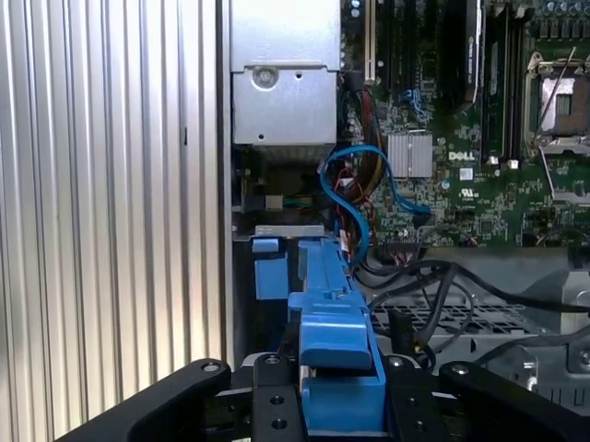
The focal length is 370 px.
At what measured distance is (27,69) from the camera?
37.8 cm

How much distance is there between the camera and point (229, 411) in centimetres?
10.4

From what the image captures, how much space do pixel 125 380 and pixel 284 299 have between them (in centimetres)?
26.9

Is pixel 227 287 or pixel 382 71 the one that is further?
pixel 382 71

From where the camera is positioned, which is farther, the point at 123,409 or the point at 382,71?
the point at 382,71

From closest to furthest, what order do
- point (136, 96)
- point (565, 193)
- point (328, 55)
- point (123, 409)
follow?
point (123, 409) → point (328, 55) → point (565, 193) → point (136, 96)

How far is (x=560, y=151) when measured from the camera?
35.6cm

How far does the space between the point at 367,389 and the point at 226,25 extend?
0.21 meters

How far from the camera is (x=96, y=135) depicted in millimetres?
381

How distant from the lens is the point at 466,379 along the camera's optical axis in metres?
0.10

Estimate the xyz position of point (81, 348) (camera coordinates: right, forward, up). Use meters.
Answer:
(-0.233, 0.396, -0.135)

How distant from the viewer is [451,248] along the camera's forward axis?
384 mm

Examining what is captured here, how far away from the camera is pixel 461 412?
0.10 m

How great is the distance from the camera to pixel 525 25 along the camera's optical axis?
35.5 cm

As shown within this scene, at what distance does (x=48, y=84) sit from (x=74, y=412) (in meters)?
0.36

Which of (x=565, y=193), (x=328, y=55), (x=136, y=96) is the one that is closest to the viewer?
(x=328, y=55)

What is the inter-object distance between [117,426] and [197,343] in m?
0.33

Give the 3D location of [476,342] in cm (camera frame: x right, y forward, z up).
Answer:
(14.9, 29.7, -9.5)

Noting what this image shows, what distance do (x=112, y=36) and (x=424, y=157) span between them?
13.56 inches

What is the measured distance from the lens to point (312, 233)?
9.30 inches

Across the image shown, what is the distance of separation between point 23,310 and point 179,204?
0.21 metres

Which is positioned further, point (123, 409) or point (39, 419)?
point (39, 419)

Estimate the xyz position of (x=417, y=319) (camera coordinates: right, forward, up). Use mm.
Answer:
(114, 338, -87)
